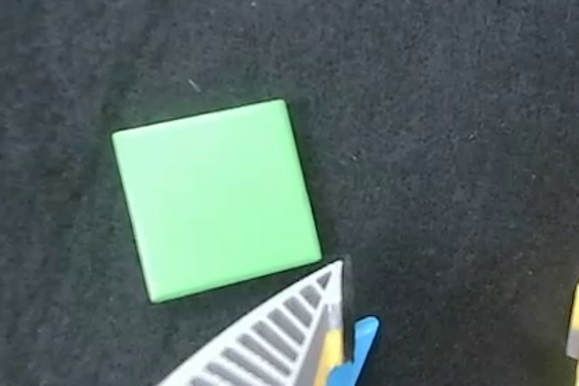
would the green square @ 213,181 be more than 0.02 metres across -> yep
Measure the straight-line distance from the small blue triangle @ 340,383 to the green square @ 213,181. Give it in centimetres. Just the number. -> 4.9
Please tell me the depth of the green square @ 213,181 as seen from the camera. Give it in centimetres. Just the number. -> 12.6
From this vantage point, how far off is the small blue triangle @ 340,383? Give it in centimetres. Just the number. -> 13.0
